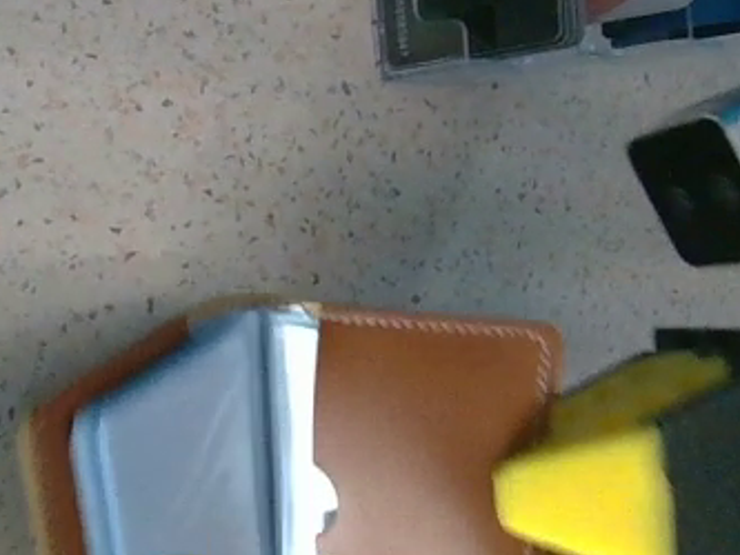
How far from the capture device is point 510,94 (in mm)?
335

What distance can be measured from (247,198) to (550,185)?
0.152 meters

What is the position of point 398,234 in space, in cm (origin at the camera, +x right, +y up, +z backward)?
(0.9, 1.4, -29.2)

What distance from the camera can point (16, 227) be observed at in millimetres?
196

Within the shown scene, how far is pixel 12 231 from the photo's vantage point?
195 mm

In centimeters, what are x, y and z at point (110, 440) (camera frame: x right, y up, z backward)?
(-5.1, -3.2, -16.6)

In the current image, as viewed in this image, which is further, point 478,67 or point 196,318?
point 478,67

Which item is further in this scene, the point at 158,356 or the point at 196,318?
the point at 196,318

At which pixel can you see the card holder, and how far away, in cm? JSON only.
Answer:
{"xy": [421, 438], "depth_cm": 21.1}

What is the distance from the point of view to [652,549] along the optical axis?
195mm

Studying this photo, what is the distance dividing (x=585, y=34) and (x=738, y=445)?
13.0 cm

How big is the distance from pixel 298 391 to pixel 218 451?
0.085 feet

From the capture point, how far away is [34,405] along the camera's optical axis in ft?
0.654

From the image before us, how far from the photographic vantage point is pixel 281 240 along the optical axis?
10.05 inches

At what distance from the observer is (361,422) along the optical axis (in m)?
0.211

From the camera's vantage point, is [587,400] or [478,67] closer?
[587,400]

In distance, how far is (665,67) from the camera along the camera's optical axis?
42.2 cm

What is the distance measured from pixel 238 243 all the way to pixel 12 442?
0.084m
